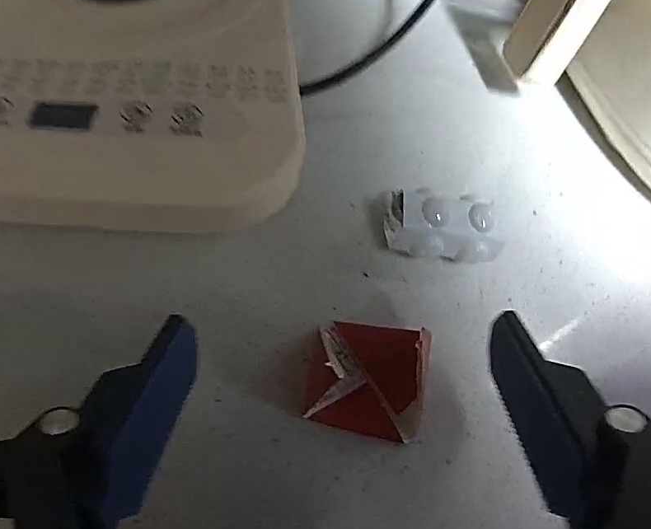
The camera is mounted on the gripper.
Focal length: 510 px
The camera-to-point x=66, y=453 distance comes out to 0.069 m.
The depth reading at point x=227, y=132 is 0.165 m.
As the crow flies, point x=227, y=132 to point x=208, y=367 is 0.078 m.
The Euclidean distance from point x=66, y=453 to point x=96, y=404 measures 0.013 m.
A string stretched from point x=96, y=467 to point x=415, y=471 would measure 0.102 m.
